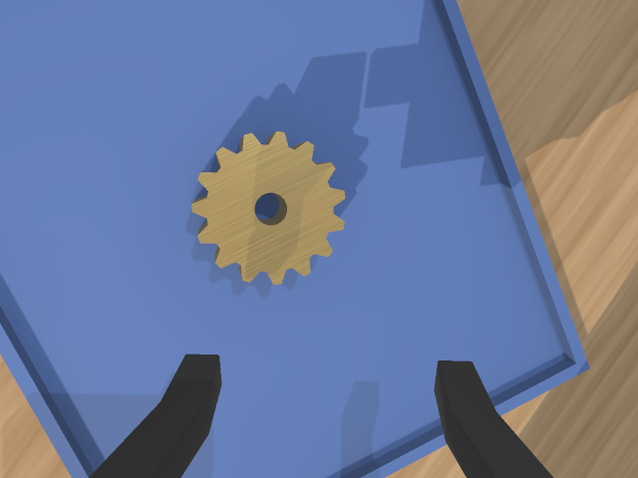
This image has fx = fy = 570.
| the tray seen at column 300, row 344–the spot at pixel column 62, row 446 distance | 3.8 inches |
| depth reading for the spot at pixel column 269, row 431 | 9.1 inches |
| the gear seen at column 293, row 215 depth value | 7.9 inches |
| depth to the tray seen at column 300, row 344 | 9.1 inches |
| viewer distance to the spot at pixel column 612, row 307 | 10.2 inches |
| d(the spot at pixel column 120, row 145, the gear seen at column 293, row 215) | 2.7 inches |
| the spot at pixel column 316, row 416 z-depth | 9.3 inches |
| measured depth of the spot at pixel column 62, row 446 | 8.3 inches |
